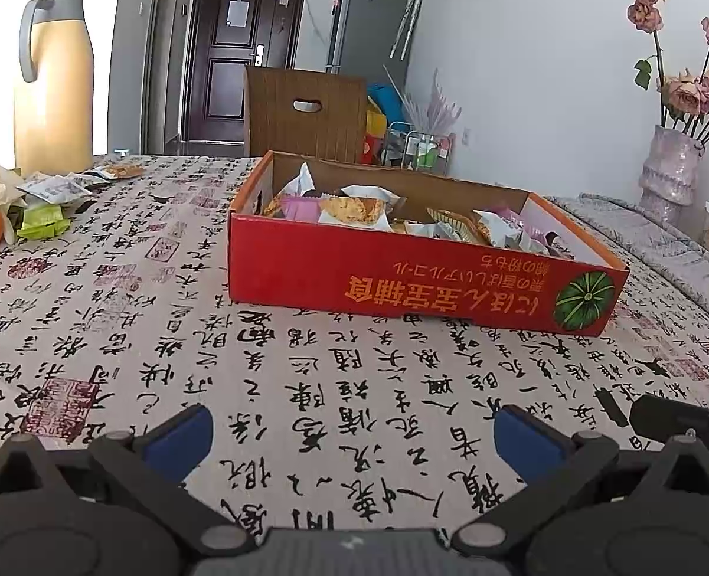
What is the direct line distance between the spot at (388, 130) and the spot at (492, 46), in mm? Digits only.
825
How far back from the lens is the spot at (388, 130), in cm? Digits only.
240.7
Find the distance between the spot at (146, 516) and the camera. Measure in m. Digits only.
0.063
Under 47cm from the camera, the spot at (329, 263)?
yes
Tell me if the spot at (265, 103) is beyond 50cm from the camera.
yes
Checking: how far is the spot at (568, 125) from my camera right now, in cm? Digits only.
127.5
